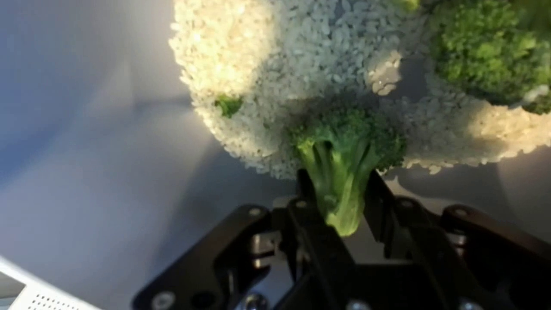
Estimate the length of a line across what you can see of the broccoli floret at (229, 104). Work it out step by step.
Real span ~ 1.2 cm
Endpoints: (220, 95), (237, 111)
Span in pixels = sqrt((237 - 220)**2 + (111 - 95)**2) = 23 px
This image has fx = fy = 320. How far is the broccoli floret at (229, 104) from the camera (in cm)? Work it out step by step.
Distance from the camera = focal length * real span / span in pixels = 320 * 1.2 / 23 = 16.7 cm
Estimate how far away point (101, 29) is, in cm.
10.0
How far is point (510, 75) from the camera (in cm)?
10.2
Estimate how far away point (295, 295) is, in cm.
8.4
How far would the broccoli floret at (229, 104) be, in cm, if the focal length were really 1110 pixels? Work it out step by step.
Distance from the camera = focal length * real span / span in pixels = 1110 * 1.2 / 23 = 57.9 cm
